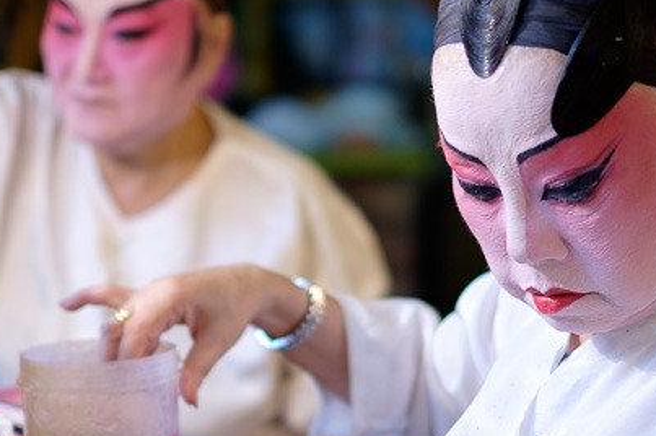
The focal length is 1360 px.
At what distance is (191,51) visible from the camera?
1.71m

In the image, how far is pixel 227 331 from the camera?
121 cm

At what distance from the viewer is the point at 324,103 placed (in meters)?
4.19

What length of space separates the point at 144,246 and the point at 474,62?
2.89 feet

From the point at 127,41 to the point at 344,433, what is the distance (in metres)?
0.63

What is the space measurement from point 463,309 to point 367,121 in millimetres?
2857

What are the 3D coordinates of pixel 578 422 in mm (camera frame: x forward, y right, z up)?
(954, 178, -145)

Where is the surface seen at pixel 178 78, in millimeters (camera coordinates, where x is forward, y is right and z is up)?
(1699, -185, 171)

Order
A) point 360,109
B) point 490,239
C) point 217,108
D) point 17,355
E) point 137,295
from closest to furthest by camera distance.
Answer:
point 490,239, point 137,295, point 17,355, point 217,108, point 360,109

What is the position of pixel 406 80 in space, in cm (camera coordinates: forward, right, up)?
(425, 24, 42)

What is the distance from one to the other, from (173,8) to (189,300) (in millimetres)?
594

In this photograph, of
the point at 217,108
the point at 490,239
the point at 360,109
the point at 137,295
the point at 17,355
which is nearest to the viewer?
the point at 490,239

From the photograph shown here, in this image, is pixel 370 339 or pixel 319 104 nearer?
pixel 370 339

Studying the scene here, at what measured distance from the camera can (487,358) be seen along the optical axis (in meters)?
1.22

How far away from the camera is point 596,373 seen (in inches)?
38.1

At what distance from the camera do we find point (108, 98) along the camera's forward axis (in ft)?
5.50

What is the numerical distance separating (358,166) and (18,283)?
2367 mm

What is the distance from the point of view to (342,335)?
1.28m

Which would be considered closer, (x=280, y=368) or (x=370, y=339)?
(x=370, y=339)

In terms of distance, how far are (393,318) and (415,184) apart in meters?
2.73

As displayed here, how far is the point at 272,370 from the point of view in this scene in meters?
1.64

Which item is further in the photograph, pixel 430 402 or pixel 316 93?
pixel 316 93

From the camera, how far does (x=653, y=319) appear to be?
3.09 ft
